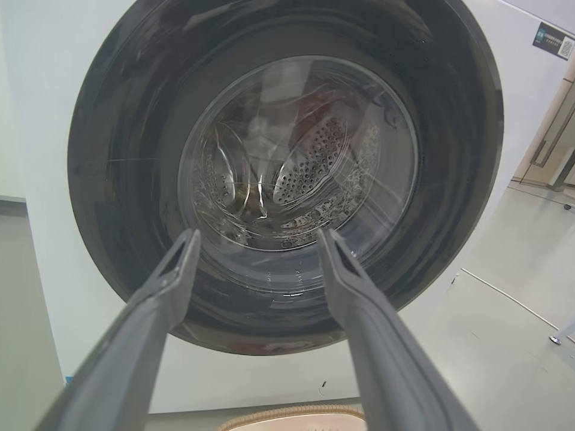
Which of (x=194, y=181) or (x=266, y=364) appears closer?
(x=194, y=181)

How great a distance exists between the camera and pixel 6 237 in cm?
70.8

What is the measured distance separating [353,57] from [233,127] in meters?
0.145

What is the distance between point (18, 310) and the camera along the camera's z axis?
0.550 meters

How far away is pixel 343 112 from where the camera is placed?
14.69 inches

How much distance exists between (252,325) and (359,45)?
14.66 inches

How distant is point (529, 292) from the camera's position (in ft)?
4.694

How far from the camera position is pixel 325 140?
39.2cm

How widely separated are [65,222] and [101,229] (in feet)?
0.189

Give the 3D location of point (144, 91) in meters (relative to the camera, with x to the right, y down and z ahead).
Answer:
(-0.130, -0.114, 0.259)

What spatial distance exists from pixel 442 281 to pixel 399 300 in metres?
0.092

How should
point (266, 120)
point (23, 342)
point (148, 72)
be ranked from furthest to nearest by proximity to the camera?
point (23, 342)
point (266, 120)
point (148, 72)

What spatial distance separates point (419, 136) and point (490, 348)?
96.5 centimetres

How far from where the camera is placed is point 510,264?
64.92 inches

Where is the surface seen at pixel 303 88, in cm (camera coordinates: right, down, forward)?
(1.8, -14.2, 33.9)

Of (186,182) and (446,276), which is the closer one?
(186,182)

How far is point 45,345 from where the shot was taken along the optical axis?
0.511m

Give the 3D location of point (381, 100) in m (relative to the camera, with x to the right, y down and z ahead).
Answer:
(0.109, -0.134, 0.359)

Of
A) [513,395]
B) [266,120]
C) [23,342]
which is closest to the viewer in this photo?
[266,120]

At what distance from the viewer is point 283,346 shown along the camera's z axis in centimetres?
44.4

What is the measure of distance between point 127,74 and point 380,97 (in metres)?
0.270

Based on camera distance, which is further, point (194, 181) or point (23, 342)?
point (23, 342)

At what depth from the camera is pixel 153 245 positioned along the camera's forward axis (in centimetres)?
33.7
